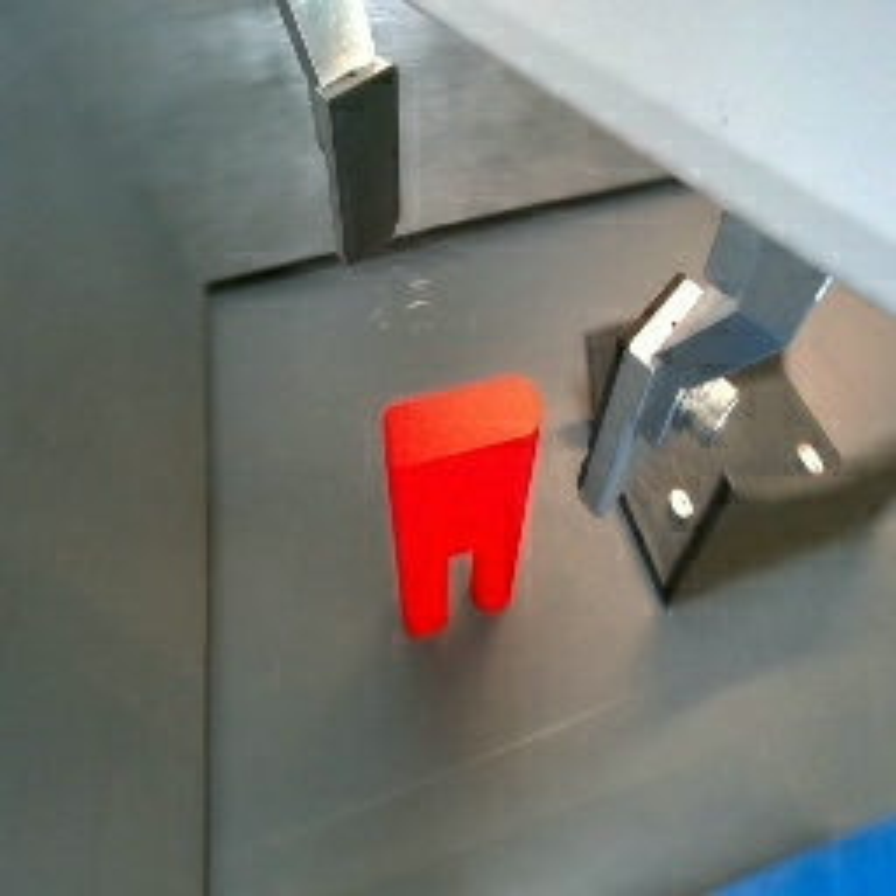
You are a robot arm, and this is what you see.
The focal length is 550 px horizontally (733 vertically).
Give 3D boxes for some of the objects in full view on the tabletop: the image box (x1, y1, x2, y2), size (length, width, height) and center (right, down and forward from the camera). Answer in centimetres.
1. red plastic block: [385, 378, 542, 637]; [5.1, 2.1, 10.1]; [0.4, 2.5, 21.7] cm

